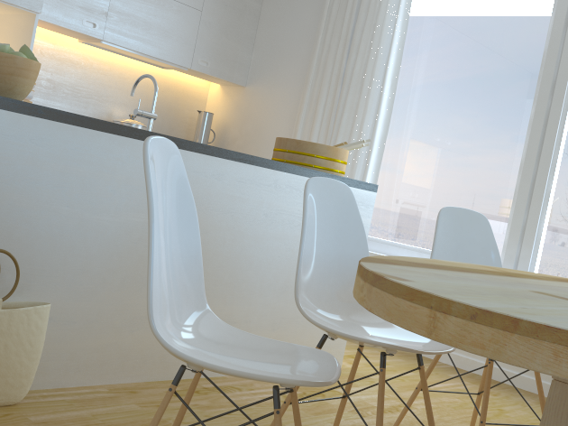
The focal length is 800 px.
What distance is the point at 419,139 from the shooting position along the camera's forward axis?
17.2 feet

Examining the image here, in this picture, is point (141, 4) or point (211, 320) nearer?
point (211, 320)

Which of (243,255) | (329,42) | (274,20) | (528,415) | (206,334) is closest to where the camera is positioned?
(206,334)

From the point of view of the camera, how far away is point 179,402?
9.51 feet

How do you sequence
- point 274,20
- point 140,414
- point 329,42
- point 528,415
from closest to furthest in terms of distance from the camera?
point 140,414 → point 528,415 → point 329,42 → point 274,20

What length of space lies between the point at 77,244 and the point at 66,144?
13.8 inches

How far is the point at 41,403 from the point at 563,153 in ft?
10.9

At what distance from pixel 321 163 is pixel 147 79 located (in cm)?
243

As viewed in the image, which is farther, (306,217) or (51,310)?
(51,310)

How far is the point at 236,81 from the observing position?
6.04 meters

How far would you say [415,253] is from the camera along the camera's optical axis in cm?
515

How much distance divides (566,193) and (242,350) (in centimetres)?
328

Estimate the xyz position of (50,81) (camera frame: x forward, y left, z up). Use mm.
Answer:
(5228, 1564, 878)

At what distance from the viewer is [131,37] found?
5203mm

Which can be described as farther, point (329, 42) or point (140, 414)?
point (329, 42)

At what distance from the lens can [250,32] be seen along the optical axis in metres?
6.06

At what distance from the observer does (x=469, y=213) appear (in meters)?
3.19

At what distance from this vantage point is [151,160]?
1.69 meters

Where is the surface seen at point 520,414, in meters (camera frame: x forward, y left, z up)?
(3.92, -1.12, -0.96)

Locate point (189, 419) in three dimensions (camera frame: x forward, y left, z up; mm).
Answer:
(2735, 324, -708)

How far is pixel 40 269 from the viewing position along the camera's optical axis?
2612 millimetres

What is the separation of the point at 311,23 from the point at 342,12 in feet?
1.02

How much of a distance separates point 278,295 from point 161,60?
2.48 m
